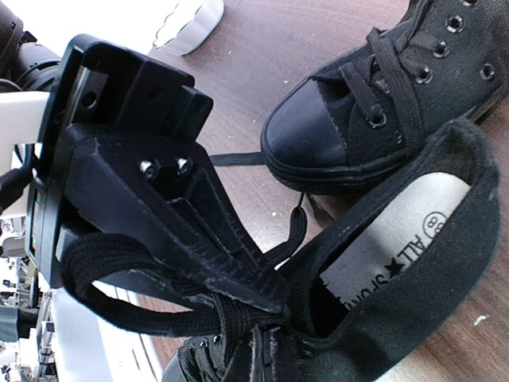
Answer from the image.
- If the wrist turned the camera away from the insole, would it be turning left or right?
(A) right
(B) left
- B
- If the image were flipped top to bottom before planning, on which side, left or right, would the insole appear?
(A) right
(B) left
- A
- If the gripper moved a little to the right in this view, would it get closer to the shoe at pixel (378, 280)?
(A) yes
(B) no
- A
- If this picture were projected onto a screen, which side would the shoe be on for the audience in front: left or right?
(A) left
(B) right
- B
